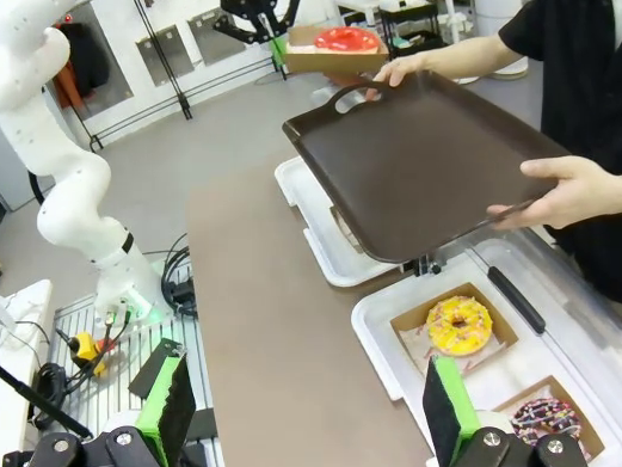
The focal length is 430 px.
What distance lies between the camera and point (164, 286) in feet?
3.411

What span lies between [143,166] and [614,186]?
3318 mm

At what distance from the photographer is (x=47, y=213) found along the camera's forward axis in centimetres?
78.7

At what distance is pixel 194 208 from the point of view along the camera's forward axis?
3.464 ft

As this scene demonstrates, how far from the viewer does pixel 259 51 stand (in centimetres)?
386.7

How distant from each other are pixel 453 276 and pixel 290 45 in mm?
428

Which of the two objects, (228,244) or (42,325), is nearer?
(228,244)

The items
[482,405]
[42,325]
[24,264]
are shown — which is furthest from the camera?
[24,264]

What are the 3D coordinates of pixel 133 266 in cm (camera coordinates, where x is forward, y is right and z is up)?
(96.5, -41.7, -7.7)

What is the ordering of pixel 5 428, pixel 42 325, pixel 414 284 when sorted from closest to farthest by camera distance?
pixel 414 284 → pixel 5 428 → pixel 42 325

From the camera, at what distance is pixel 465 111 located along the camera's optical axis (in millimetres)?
618

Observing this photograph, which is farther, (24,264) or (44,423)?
(24,264)

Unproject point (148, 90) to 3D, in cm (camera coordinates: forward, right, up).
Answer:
(372.3, -149.4, 134.7)

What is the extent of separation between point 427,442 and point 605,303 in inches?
13.09

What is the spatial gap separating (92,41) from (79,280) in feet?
7.457

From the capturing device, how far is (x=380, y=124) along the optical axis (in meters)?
0.658

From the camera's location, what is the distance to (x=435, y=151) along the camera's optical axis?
0.574 m

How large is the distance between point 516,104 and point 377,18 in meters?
1.147

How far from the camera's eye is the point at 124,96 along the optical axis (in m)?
3.665

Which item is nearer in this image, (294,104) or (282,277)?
(282,277)

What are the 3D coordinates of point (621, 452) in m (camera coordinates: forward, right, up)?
(0.393, 0.390, -0.263)

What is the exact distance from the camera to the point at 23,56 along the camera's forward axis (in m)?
0.603

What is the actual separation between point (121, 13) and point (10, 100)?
328.5 centimetres
